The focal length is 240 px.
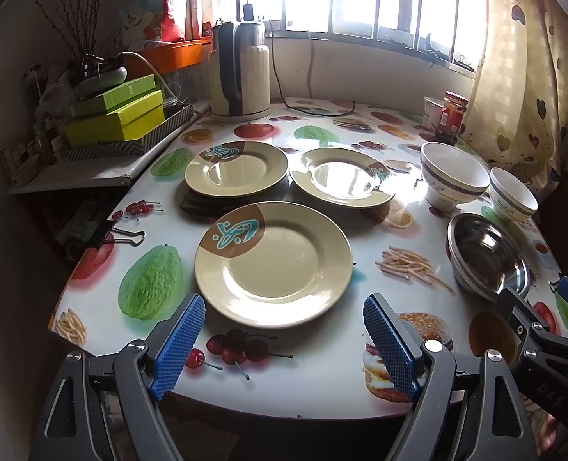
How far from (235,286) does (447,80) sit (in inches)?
34.43

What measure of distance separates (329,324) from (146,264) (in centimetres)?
19.6

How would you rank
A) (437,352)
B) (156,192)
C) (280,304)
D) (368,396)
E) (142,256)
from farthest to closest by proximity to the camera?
1. (156,192)
2. (142,256)
3. (280,304)
4. (368,396)
5. (437,352)

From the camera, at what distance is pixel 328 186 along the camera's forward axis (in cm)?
30.6

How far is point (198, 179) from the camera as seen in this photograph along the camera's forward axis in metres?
0.309

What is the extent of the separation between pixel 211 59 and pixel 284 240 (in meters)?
0.448

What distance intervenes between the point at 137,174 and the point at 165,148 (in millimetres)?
111

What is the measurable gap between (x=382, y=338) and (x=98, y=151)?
619mm

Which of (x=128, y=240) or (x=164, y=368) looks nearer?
(x=164, y=368)

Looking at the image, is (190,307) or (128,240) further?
(128,240)

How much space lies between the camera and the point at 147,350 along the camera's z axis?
6.6 centimetres

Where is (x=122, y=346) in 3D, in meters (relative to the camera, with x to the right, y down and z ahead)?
(-0.145, 0.104, 0.161)

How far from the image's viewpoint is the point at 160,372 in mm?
62

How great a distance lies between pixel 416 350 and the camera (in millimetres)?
66

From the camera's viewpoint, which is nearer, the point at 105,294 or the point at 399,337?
the point at 399,337

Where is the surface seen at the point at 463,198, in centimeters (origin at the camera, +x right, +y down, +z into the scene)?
(22.7, -4.1, 24.1)

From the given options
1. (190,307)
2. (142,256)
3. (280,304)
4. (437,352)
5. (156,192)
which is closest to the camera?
(437,352)

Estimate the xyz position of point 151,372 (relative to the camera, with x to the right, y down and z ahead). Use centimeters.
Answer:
(-4.4, 4.7, 6.1)

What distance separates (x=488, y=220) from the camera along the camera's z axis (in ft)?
0.730

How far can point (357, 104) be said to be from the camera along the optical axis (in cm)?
64.8

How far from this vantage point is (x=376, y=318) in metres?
0.095

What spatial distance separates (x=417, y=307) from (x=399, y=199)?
0.165 m

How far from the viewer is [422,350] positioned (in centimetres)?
6.6
